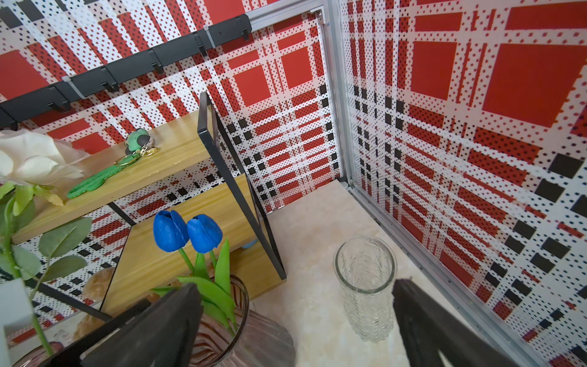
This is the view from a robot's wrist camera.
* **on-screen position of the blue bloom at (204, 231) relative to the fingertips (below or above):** Above.
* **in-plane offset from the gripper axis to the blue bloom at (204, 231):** Left: 4 inches, down: 3 inches.
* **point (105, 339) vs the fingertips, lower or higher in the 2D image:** Lower.
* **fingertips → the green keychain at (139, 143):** 13 inches.
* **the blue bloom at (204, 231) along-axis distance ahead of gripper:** 5 inches.
